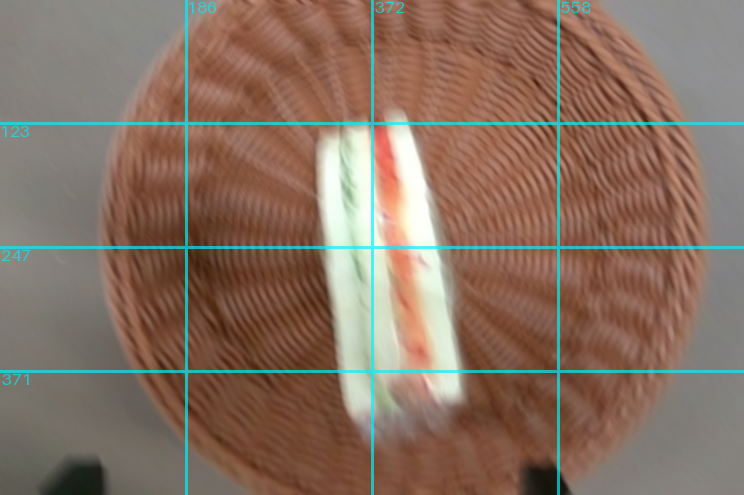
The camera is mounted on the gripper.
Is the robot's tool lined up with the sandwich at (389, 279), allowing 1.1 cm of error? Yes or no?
no

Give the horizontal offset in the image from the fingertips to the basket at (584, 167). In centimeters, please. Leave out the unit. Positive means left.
-12.7

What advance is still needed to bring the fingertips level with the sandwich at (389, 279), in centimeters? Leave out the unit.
14.1

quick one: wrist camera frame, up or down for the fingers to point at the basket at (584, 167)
up

